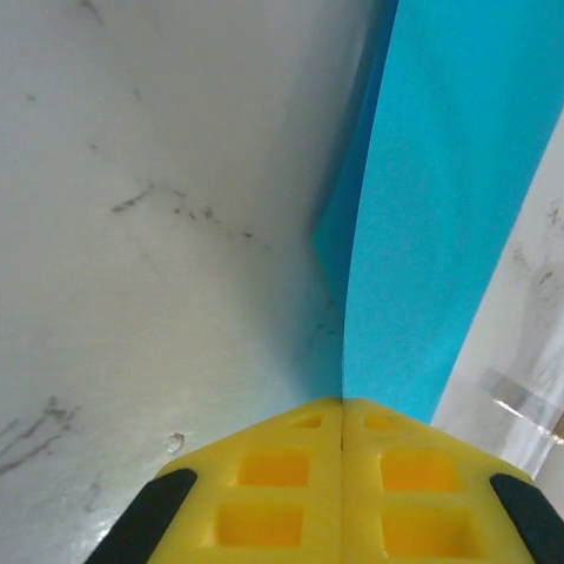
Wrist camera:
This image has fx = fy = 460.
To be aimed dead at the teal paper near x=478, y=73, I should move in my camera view up.
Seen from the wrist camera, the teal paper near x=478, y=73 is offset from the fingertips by 3 centimetres to the right.
